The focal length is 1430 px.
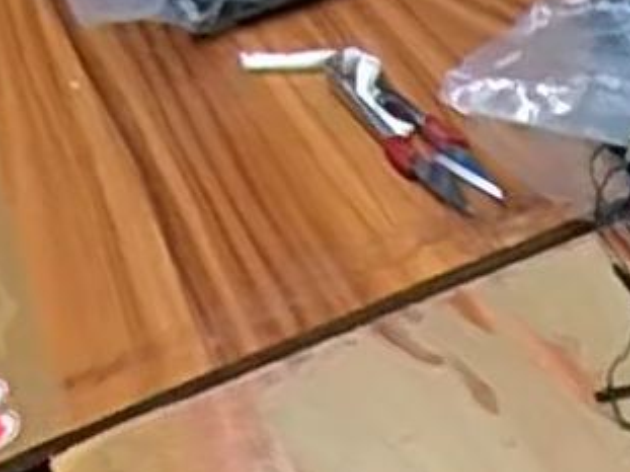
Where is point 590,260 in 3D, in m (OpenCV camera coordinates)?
(0.086, 0.008, 0.441)

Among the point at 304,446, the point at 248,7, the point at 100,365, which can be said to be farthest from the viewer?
the point at 248,7

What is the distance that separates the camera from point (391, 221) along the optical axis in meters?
0.49

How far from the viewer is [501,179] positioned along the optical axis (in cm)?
49.0

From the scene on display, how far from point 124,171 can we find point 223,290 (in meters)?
0.08

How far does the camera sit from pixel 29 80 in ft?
1.96

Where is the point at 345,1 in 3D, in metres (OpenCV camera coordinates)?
(0.013, -0.098, 0.595)

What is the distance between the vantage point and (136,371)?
0.46m

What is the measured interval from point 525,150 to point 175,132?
0.14m

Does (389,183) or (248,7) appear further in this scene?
(248,7)

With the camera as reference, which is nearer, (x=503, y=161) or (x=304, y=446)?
(x=304, y=446)

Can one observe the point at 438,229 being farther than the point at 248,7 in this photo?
No

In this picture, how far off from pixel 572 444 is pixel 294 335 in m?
0.11

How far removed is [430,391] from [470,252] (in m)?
0.07

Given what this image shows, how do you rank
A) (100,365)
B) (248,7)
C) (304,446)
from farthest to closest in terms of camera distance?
(248,7) → (100,365) → (304,446)

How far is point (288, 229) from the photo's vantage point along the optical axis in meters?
0.50

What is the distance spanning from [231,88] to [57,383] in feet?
0.51

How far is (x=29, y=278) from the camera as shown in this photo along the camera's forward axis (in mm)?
508

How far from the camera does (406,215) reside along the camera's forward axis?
0.49m

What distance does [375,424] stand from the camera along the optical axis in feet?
1.35

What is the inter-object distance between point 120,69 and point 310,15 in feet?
0.26

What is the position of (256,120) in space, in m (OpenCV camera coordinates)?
(-0.022, -0.044, 0.551)

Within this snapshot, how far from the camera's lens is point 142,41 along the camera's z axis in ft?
1.96
